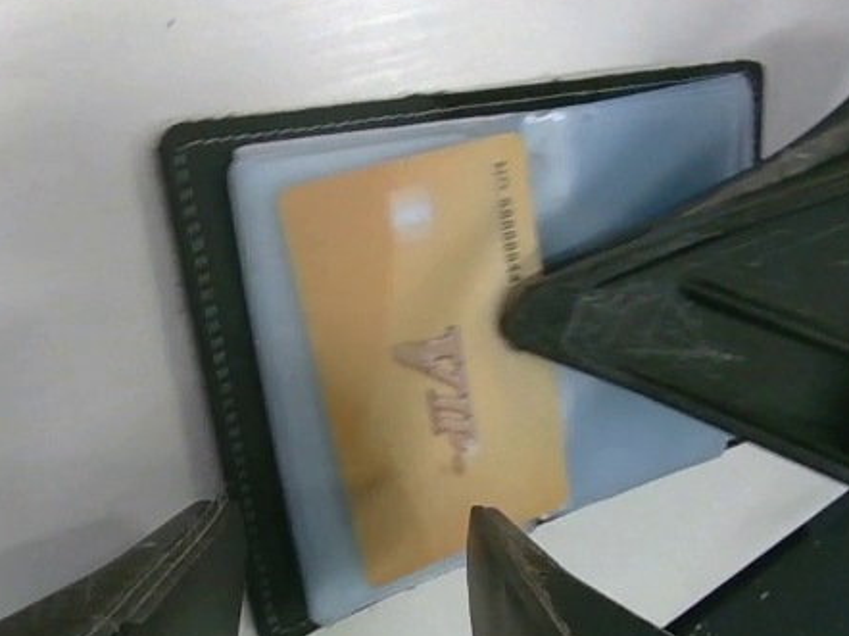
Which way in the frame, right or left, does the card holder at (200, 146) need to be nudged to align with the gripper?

Right.

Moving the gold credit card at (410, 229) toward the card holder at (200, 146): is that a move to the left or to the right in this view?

Left.

